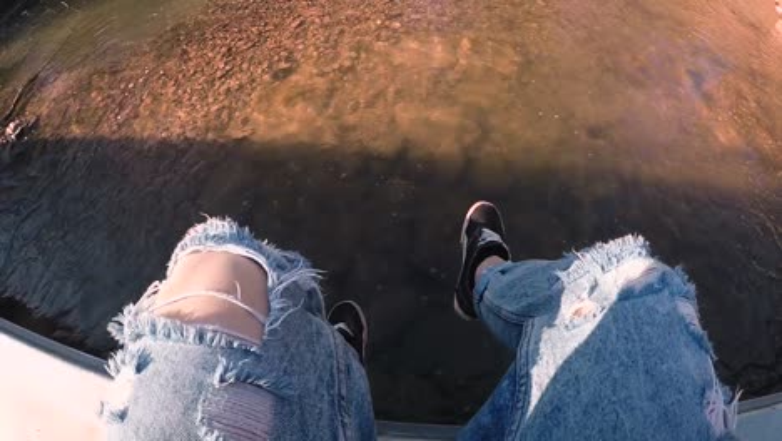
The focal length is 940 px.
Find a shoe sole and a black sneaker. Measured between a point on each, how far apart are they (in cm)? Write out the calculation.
Shoe sole: pixel (463, 256), depth ≈ 213.0 cm
Black sneaker: pixel (478, 251), depth ≈ 204.8 cm
Gap across the image ≈ 3.0 cm
Depth gap = 213.0 - 204.8 = 8.2 cm
Total distance = √(gap across the image² + depth gap²) = √(3.0² + 8.2²) = 8.7 cm
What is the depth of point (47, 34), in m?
2.698
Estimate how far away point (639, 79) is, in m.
2.472
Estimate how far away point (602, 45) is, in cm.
252.0
